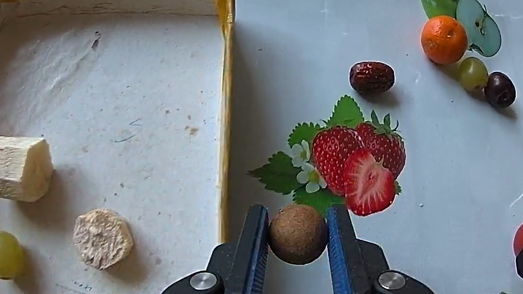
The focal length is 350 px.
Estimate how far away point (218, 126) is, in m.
0.19
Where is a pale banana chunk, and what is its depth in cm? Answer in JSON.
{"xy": [14, 168], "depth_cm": 12.6}
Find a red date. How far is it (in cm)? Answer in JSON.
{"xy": [371, 78], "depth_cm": 21.1}
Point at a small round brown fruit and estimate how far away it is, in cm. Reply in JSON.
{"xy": [297, 233], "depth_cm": 10.6}
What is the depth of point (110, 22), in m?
0.20
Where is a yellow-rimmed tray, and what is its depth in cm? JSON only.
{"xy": [226, 72], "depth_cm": 15.9}
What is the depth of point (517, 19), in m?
0.29
